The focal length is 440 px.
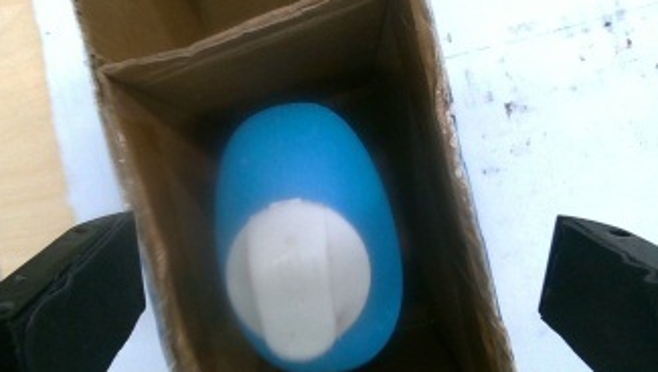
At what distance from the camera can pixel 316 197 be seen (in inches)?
4.22

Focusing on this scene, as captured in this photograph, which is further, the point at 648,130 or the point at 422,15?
the point at 648,130

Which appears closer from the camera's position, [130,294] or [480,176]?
[130,294]

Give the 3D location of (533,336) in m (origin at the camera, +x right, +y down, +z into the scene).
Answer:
(0.129, 0.096, 0.284)

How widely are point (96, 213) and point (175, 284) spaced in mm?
202

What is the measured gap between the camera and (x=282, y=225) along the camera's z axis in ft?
0.299

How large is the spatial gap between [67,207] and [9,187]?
0.052 m

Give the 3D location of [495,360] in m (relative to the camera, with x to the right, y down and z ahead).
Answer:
(0.047, 0.050, 0.126)

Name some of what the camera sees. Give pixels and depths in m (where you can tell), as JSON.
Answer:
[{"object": "blue egg", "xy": [306, 251], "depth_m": 0.089}, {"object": "open box", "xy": [434, 211]}]

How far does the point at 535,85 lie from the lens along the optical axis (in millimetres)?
286

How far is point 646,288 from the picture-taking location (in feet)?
0.235

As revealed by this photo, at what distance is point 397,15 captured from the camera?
0.466 feet

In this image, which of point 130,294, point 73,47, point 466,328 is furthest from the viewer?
point 73,47

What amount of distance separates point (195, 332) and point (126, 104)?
78 millimetres

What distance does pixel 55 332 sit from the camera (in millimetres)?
62

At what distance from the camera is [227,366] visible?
0.161 metres

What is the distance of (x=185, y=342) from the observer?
13.3 centimetres

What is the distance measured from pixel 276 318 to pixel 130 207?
0.227 feet
